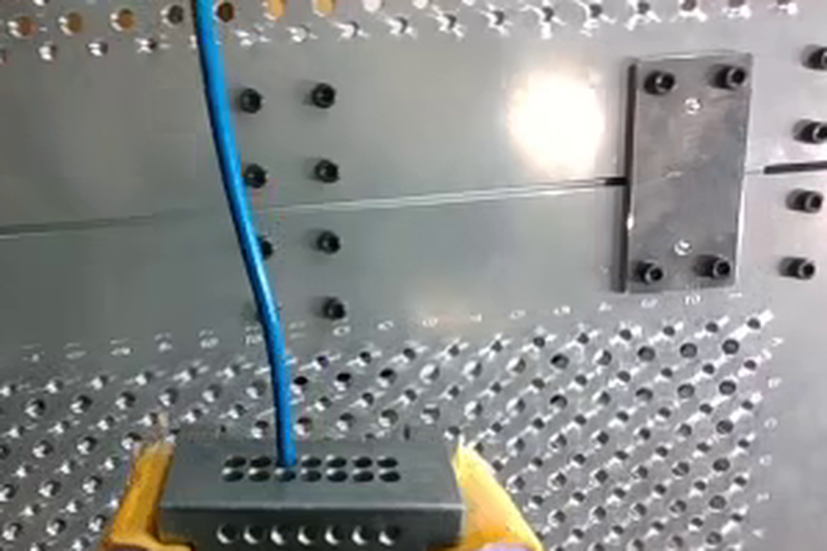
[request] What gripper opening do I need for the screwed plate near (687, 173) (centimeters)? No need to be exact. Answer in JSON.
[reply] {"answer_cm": 5}
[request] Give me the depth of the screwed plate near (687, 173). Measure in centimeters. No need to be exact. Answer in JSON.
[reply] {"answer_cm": 36}
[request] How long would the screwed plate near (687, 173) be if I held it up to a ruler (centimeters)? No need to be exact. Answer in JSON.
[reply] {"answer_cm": 10}
